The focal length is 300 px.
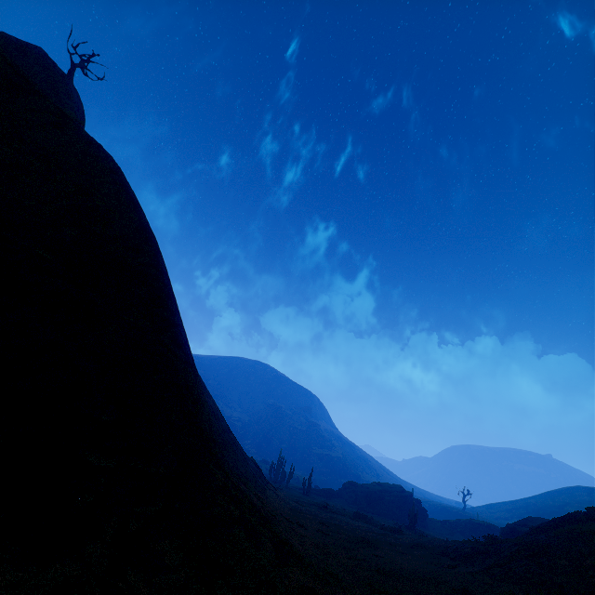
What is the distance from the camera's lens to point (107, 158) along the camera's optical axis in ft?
38.4

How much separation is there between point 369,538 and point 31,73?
3354cm

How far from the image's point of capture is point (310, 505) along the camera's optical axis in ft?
99.7

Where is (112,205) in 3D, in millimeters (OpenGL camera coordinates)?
(-6682, 3299, -10719)

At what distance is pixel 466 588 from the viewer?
11078mm

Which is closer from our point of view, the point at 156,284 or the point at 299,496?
the point at 156,284

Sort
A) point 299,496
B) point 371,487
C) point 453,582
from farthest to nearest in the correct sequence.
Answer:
point 371,487, point 299,496, point 453,582

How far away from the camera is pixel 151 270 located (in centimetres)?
1012

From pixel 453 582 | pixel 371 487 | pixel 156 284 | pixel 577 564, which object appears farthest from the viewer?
pixel 371 487

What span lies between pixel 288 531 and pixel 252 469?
13.6 metres

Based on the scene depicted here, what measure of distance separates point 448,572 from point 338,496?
46.8 meters

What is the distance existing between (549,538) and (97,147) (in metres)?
25.5

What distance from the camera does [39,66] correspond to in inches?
674

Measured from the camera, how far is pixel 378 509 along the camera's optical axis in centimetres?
4722

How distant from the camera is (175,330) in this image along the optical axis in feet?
29.8

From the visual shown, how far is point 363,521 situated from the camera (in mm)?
29766

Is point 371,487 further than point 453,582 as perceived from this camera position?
Yes

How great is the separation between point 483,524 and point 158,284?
65582 mm

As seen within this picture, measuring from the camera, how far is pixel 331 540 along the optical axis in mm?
14688

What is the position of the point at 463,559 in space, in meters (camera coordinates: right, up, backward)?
(9.46, -14.91, -16.95)

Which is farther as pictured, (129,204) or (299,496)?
(299,496)

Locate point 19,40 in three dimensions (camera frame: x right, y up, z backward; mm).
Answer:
(-15406, 14271, -16516)

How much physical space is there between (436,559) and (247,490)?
1327cm
